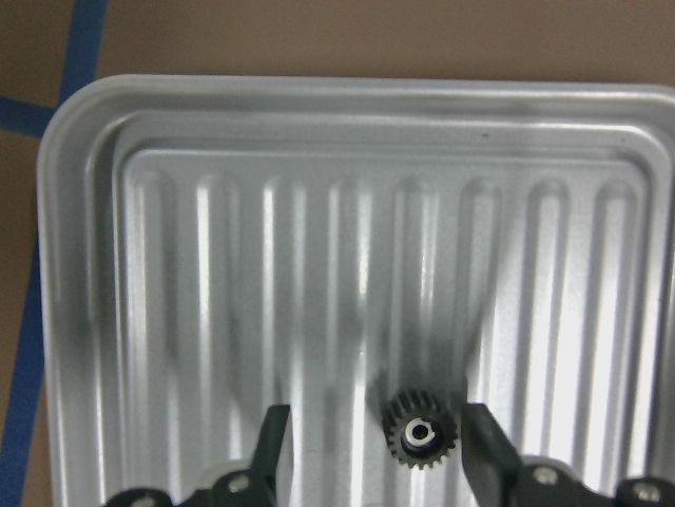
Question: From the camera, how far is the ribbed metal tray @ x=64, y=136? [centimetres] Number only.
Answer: 13.9

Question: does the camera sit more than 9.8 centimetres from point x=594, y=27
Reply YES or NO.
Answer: YES

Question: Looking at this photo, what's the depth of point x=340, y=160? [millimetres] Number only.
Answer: 148

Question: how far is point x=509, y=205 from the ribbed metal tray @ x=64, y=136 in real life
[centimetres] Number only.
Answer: 13.2

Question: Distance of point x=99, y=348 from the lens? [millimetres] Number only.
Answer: 155

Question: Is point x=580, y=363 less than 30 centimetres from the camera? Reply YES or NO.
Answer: YES

